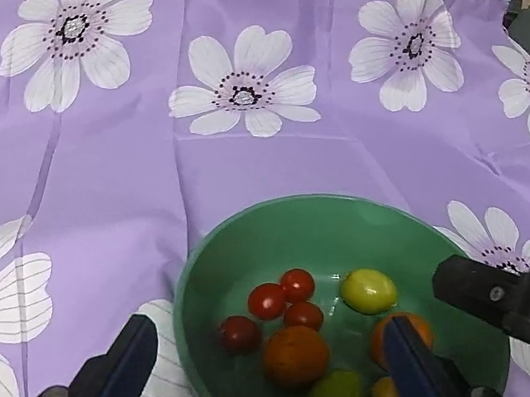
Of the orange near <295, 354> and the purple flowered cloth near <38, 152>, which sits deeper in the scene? purple flowered cloth
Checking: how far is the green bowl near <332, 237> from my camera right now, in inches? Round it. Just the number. 11
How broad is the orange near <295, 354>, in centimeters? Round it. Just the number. 4
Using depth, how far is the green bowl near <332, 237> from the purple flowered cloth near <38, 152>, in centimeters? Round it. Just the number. 38
